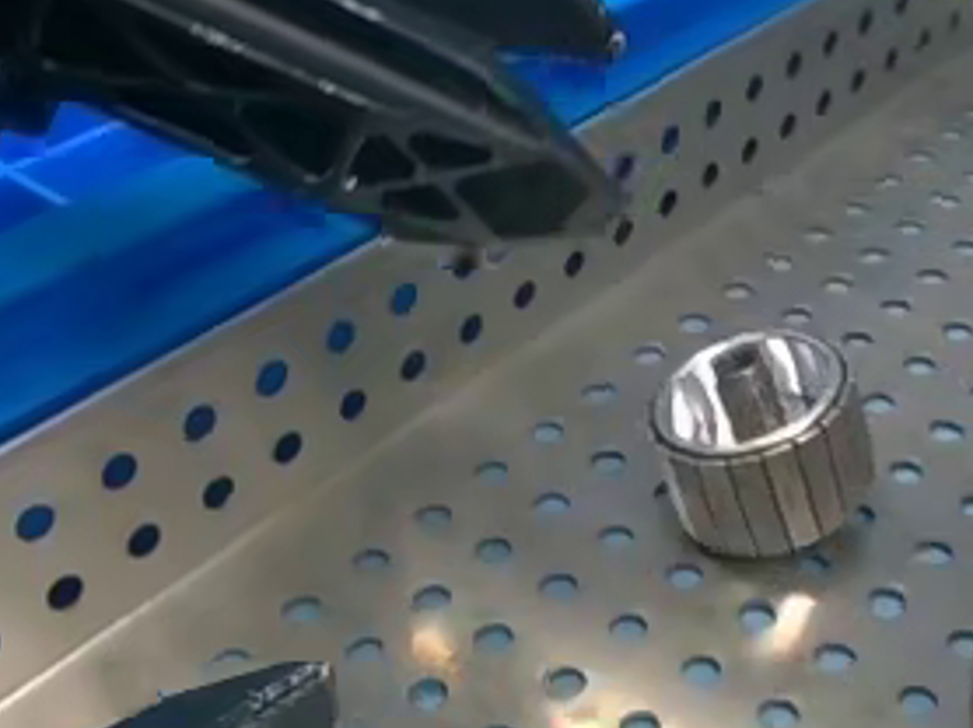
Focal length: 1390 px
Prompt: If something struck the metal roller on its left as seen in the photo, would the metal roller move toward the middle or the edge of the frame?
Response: the edge

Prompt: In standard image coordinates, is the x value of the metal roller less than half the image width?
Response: no

